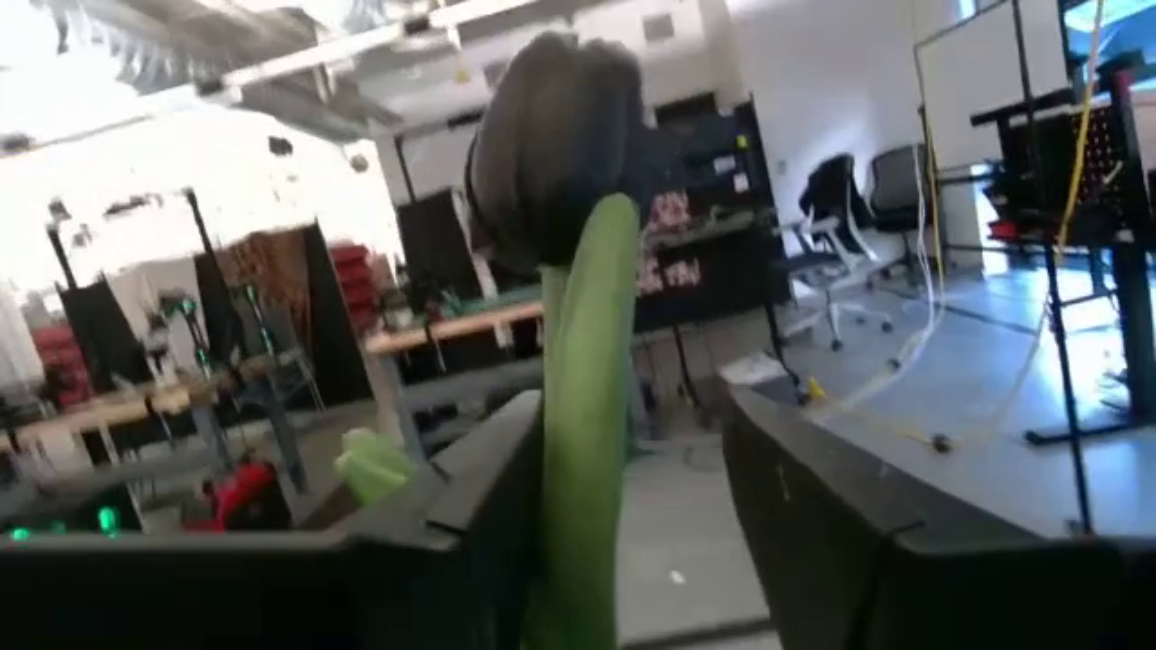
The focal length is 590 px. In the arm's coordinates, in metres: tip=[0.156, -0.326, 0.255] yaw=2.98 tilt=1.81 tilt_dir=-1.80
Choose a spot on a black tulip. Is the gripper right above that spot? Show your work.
Black tulip: at (550, 154)
Going straight down, the gripper lands at: (633, 420)
Error right in the picture ≈ -0.002 m
Error up in the picture ≈ 0.000 m
Picture right, in the arm's axes = (cos(yaw), sin(yaw)) = (cos(2.98), sin(2.98)) = (-0.987, 0.161)
Picture up, in the arm's axes = (-sin(yaw), cos(yaw)) = (-0.161, -0.987)
Move = error right · picture right + error up · picture up = -0.002 · (-0.987, 0.161) + 0.000 · (-0.161, -0.987) = (0.002, 0.000) m
Target = tip + move = (0.156, -0.326) + (0.002, 0.000) = (0.158, -0.326) m
Length of the move = √(0.002² + 0.000²) = 0.002 m
Lined up (within 0.02 m)? 0.002 < 0.02, so yes
